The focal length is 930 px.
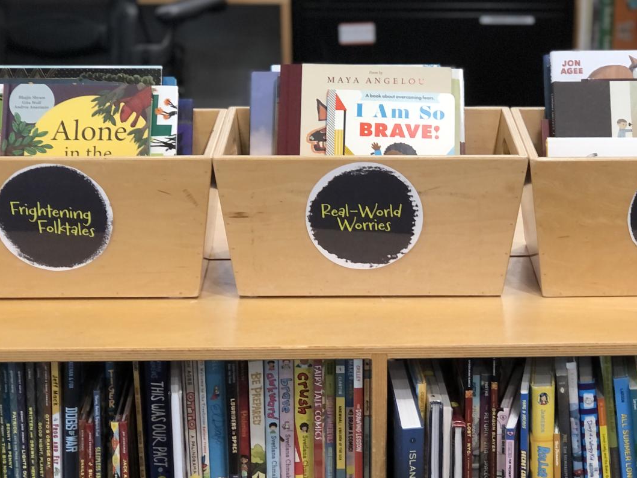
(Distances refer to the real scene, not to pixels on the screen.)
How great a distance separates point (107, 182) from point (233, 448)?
0.42 meters

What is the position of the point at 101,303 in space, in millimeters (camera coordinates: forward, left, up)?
(1306, 298, -89)

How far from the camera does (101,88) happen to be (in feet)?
4.39

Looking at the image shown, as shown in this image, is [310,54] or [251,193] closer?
[251,193]

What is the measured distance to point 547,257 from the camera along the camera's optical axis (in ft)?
4.10

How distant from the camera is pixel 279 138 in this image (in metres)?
1.35

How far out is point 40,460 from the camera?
135 cm

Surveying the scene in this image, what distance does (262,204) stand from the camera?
1225 millimetres

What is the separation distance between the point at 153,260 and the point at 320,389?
293 mm

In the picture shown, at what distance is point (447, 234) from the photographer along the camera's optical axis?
4.05ft

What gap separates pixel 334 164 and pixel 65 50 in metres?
2.17

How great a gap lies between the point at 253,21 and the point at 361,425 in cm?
388

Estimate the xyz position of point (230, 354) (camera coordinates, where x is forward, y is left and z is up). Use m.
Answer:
(1.20, 0.11, -0.15)

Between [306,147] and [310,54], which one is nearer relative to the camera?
[306,147]

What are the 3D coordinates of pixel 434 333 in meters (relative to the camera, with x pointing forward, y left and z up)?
(1.20, -0.15, -0.12)

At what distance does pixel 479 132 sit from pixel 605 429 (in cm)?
49

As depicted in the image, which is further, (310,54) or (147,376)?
(310,54)

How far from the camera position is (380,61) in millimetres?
3597

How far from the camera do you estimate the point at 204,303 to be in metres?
1.30

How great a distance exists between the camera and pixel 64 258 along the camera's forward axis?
4.20 feet

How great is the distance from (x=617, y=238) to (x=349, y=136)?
15.4 inches
